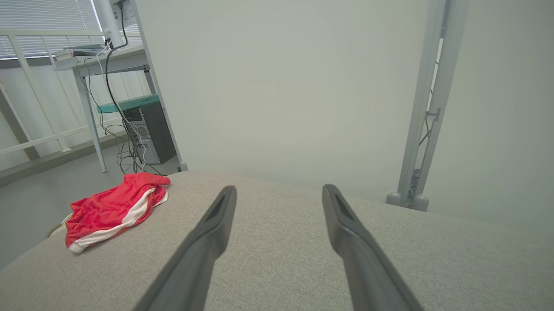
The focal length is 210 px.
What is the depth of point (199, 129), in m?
0.93
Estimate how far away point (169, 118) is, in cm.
98.5
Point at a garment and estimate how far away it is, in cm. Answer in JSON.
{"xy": [113, 209], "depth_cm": 42.3}
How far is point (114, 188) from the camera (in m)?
0.49
